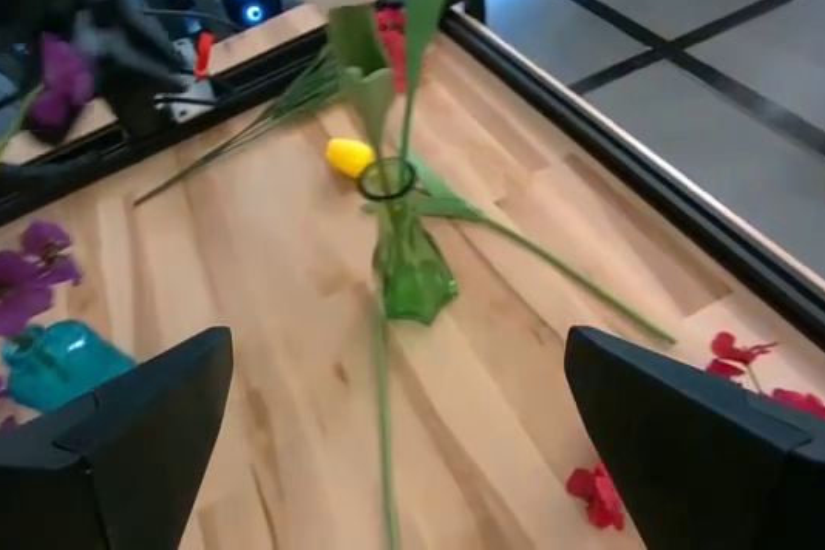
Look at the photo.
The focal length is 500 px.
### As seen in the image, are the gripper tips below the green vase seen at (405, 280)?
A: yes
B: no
A

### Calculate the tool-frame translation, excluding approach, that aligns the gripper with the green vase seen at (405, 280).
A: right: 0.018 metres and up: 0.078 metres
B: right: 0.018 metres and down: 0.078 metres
B

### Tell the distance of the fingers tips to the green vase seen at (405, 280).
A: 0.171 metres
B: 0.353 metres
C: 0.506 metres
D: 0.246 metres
D

